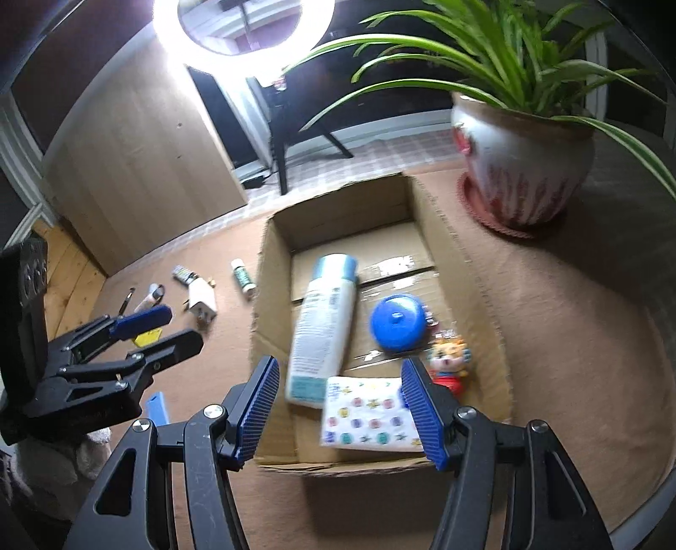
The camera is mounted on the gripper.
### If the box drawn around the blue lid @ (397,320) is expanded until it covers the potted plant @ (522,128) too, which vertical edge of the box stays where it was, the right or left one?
left

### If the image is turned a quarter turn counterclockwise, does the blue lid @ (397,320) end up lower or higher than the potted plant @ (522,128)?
lower

